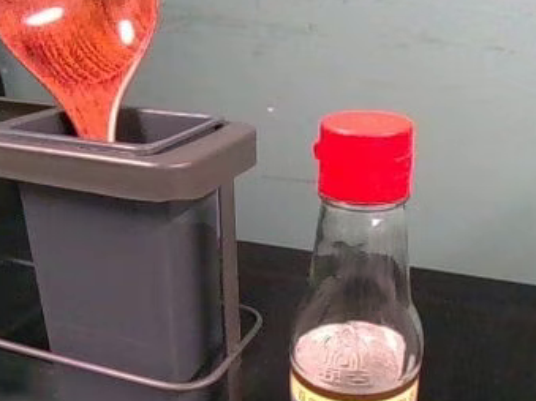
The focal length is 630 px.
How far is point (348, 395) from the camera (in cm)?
20.2
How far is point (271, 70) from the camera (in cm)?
77.3
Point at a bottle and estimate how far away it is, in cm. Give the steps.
Pixel: (358, 330)
Edges: (293, 338), (421, 338)
Apparent size = 421 - 293 = 128 px
True size: about 4.2 cm
Distance = focal length * true size / apparent size = 630 * 4.2 / 128 = 20.7 cm
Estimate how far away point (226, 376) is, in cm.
23.7
